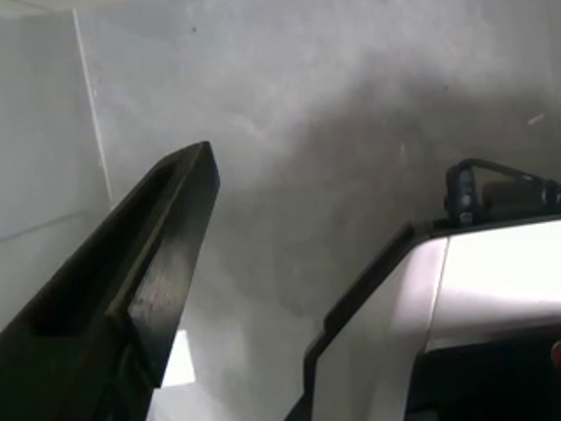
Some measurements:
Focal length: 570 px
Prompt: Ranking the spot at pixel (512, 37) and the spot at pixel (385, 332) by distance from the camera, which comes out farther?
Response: The spot at pixel (512, 37).

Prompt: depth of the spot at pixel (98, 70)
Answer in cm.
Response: Around 73.3 centimetres.

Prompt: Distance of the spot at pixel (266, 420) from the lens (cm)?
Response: Around 78.2 centimetres.

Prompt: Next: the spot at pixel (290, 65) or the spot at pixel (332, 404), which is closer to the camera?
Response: The spot at pixel (332, 404).

